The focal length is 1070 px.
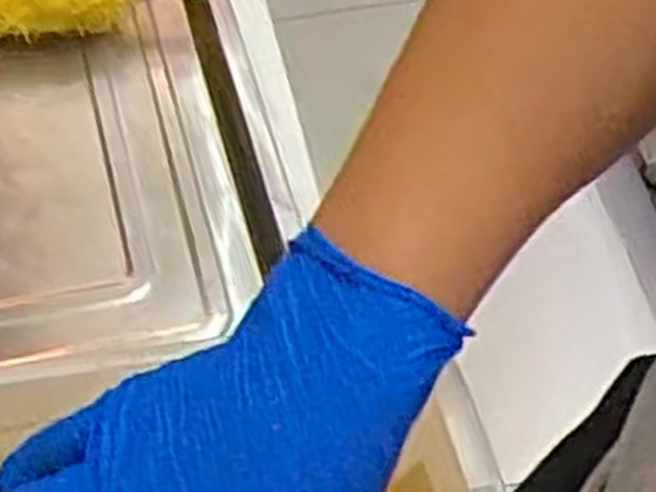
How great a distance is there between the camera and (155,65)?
576 mm

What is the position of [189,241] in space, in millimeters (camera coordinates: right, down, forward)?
(-68, -2, 521)

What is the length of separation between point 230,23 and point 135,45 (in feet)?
0.18

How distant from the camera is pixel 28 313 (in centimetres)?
49.2

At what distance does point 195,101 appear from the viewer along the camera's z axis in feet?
1.88

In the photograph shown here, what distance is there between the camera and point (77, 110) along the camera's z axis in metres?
0.58

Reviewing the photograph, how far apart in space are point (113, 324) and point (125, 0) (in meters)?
0.19

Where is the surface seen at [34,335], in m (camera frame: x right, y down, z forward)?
(-0.135, 0.041, 0.483)

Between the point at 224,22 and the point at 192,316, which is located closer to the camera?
the point at 192,316

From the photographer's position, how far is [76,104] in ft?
1.91

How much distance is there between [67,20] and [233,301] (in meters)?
0.19

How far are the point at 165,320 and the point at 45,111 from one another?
6.15 inches

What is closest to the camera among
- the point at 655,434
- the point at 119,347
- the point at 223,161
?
the point at 655,434

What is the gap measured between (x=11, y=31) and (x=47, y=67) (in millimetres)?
27

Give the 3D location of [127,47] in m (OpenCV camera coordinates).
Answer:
(-0.110, -0.109, 0.578)

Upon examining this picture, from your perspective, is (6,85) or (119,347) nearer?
(119,347)

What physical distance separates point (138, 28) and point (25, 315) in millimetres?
181

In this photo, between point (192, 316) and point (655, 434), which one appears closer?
point (655, 434)

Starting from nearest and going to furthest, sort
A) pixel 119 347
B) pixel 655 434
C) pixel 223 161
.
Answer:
pixel 655 434, pixel 119 347, pixel 223 161

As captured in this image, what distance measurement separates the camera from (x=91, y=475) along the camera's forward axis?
1.166 ft

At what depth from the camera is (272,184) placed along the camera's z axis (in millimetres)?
522

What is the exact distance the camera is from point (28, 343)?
0.48 meters

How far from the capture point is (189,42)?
58.9cm
